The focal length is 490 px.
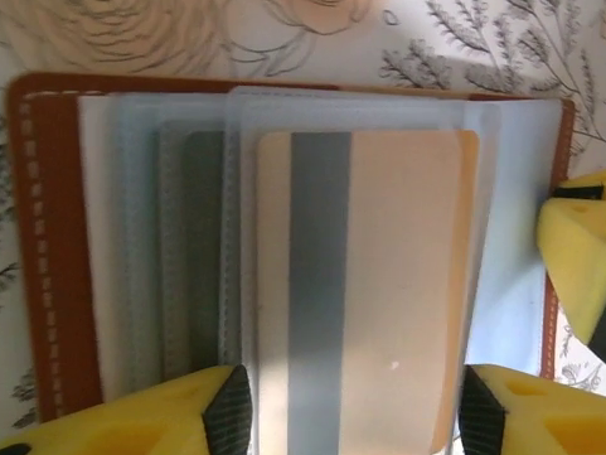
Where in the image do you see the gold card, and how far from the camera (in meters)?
(367, 308), 0.105 meters

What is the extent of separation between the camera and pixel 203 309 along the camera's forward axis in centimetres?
9.2

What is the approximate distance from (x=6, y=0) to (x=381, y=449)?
0.115 m

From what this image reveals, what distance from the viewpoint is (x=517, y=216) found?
0.455ft

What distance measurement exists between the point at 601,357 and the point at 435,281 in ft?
0.194

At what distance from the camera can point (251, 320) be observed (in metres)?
0.093

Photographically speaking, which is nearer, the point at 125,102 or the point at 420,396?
the point at 125,102

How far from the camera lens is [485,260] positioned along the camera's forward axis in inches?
5.26

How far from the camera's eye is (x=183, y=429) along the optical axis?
7.0 cm

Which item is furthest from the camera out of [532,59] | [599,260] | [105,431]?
[532,59]

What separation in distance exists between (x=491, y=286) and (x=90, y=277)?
10.5 cm

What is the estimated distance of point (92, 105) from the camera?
79 millimetres

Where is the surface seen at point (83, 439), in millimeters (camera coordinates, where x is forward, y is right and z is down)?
(71, -30, 29)

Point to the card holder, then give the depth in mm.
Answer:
(58, 245), 83 mm

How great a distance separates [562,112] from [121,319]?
139mm

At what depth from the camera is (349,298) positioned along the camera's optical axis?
10.2 cm

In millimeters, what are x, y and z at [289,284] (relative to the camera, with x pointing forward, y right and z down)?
(94, -2, 11)

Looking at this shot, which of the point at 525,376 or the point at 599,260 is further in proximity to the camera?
the point at 599,260

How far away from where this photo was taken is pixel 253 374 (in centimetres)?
9.7
